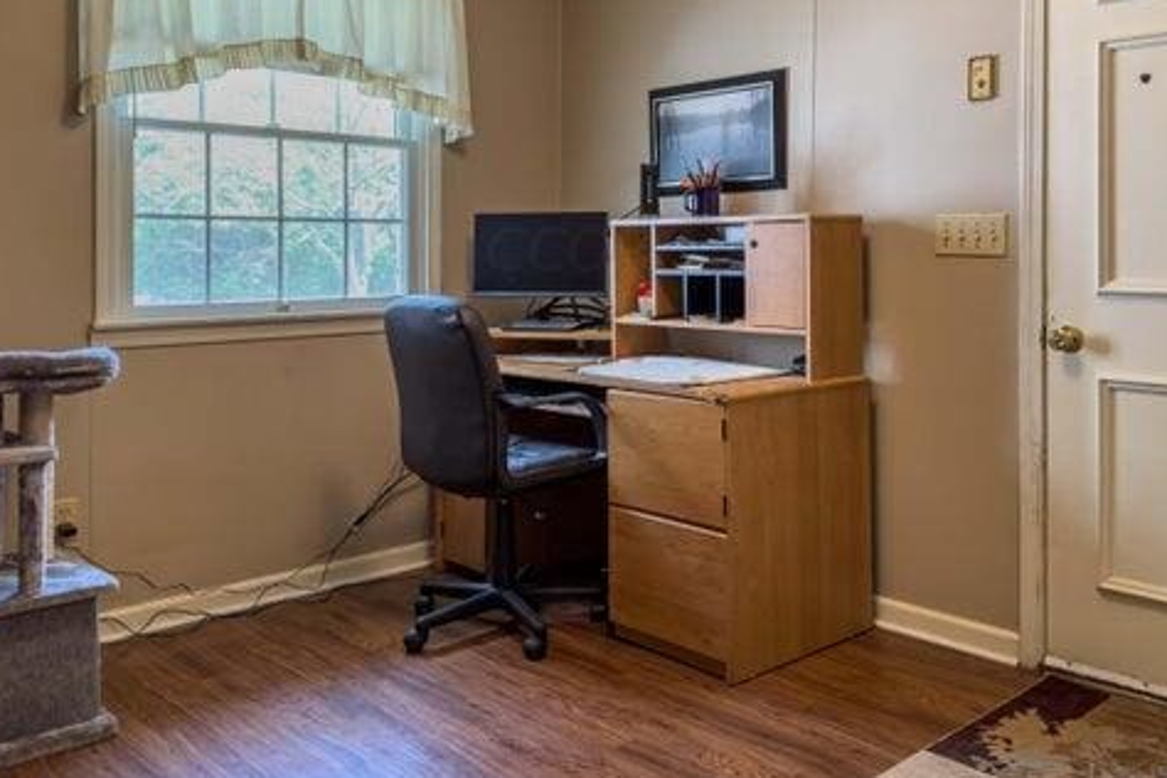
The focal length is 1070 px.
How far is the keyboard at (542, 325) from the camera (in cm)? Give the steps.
Edge pixels: (503, 325), (593, 325)
Real size ≈ 31.1 cm
Size in pixels = 593 - 503 = 90 px
Depth = focal length * real size / size in pixels = 1070 * 31.1 / 90 = 369.7 cm
